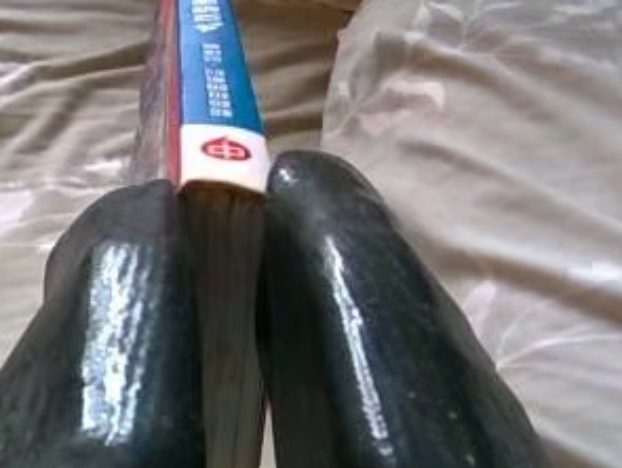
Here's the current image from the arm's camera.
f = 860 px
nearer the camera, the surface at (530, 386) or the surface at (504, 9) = surface at (530, 386)
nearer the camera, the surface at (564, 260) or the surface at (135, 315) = surface at (135, 315)
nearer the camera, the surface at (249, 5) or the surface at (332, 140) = surface at (332, 140)
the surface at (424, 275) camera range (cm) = 7.6
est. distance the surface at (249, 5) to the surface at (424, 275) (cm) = 70.6
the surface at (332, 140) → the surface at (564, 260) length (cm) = 20.4
